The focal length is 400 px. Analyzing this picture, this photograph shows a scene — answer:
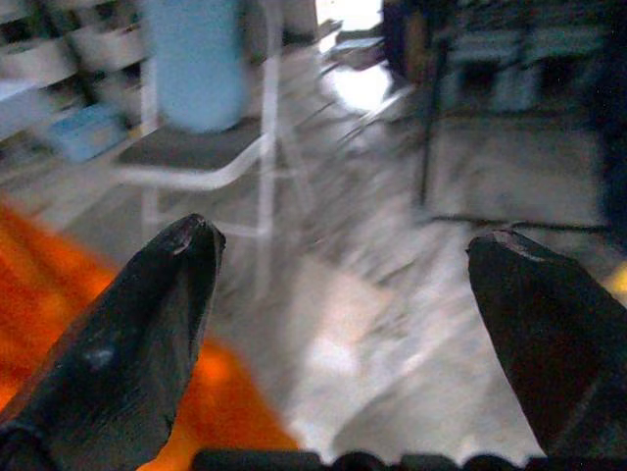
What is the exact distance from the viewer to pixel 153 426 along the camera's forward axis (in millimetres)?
69

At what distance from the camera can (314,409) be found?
2.785ft

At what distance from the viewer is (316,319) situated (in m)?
1.01

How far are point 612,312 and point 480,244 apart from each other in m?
0.04

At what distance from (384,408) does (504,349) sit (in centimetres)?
83.2

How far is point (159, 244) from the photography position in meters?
0.08

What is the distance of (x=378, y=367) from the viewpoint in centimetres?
89.8

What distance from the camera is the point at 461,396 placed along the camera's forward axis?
32.54 inches

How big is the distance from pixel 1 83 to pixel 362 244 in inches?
36.19

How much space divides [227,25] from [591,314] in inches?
41.25

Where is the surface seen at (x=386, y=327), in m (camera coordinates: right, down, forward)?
(0.181, 0.237, 0.971)

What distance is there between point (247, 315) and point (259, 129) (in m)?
0.49

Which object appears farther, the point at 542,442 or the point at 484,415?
the point at 484,415

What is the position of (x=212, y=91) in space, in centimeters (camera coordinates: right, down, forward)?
(-25.2, -34.8, 98.7)

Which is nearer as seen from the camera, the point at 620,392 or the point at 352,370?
the point at 620,392

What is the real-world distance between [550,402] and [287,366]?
0.91m

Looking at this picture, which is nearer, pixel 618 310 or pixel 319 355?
pixel 618 310

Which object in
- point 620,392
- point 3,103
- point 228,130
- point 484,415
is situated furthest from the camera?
point 228,130

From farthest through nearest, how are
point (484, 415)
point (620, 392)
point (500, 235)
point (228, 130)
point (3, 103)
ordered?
1. point (228, 130)
2. point (484, 415)
3. point (3, 103)
4. point (500, 235)
5. point (620, 392)

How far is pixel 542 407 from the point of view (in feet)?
0.24

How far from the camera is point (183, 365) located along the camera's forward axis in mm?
77

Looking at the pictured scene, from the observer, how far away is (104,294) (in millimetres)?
66

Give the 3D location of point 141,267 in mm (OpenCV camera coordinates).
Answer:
(-31, 7, 72)
